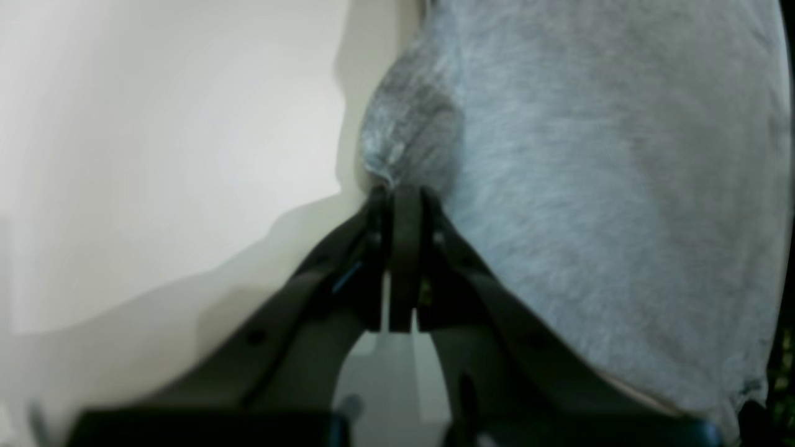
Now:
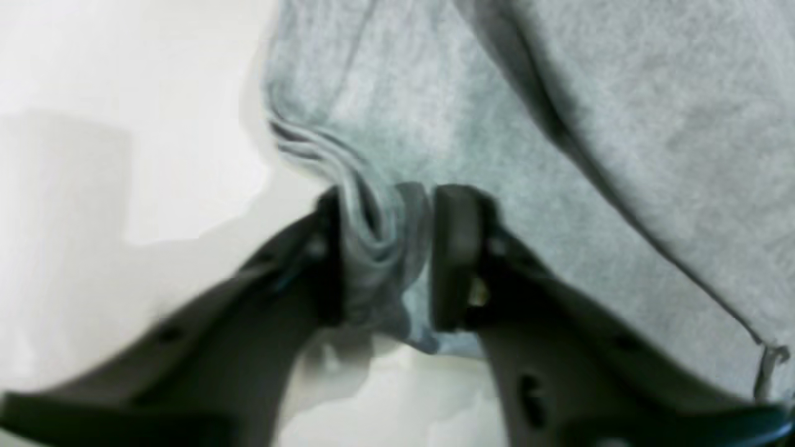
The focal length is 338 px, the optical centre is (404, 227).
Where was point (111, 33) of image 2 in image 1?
out of view
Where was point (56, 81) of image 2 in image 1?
out of view
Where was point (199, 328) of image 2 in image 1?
on the gripper
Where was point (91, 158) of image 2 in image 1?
out of view
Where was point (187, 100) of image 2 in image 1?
out of view
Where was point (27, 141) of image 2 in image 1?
out of view
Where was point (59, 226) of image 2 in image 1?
out of view
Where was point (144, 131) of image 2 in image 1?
out of view
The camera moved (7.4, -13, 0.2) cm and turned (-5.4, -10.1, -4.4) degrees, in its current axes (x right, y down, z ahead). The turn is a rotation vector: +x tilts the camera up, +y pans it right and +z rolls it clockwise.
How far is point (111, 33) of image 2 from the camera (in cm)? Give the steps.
Same point in image 1: out of view, so can't triangulate
Depth by eye ≈ 8.3 cm
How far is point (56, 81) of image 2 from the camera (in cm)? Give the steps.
Same point in image 1: out of view, so can't triangulate
Depth by eye ≈ 8.1 cm
